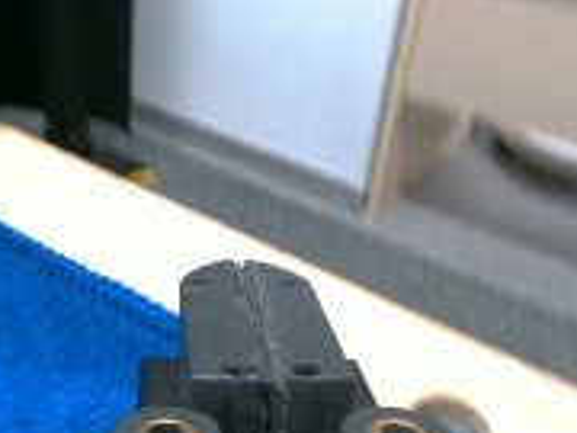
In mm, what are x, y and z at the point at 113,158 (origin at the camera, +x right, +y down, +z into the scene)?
(-489, -161, 1912)

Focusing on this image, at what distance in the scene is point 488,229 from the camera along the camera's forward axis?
1.789 m

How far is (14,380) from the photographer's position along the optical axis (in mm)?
161

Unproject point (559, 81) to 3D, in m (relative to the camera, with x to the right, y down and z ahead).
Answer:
(0.513, -0.256, 1.471)

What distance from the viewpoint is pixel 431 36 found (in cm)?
156.7

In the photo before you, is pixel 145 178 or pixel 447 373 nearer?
pixel 447 373

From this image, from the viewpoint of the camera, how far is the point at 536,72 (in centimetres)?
148.8

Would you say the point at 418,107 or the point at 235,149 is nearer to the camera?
the point at 418,107

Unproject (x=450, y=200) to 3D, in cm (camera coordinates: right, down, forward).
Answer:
(40.5, -3.7, 189.1)

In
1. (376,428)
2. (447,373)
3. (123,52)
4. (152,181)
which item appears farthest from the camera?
(152,181)

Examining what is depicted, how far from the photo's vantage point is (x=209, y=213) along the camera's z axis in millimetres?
1729

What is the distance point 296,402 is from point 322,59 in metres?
1.660

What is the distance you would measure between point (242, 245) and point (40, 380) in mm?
435

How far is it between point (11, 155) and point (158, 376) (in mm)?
648

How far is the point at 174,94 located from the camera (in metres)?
2.000

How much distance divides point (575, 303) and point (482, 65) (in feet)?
1.763

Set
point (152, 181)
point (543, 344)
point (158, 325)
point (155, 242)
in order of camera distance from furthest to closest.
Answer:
point (152, 181), point (543, 344), point (155, 242), point (158, 325)

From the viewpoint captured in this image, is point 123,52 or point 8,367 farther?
point 123,52

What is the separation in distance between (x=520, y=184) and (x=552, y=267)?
38.4 cm

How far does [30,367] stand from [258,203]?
1633mm

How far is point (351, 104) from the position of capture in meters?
1.698

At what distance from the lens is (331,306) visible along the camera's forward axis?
53.7 cm

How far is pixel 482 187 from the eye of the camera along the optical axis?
1.961 m
